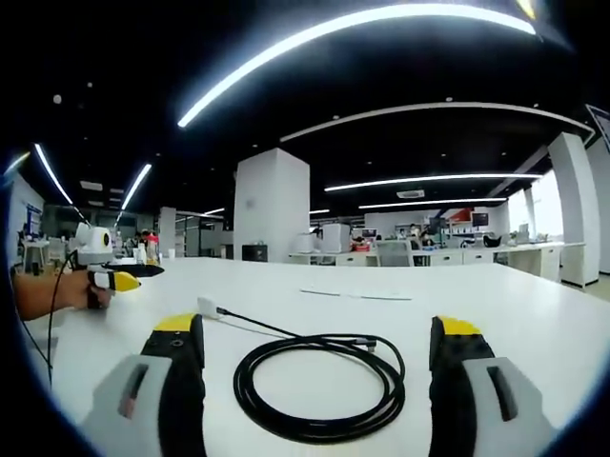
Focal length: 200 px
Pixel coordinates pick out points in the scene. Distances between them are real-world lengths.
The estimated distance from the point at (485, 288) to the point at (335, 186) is 513 cm.
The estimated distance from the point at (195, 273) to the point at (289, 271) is 45 cm.
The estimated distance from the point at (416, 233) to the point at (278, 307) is 553 cm.
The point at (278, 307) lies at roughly 39 cm from the camera.
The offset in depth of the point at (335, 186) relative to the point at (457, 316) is 506 cm.
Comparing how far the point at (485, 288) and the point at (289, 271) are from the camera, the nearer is the point at (485, 288).
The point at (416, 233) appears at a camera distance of 512 cm.
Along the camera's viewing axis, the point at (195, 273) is 78 cm out.
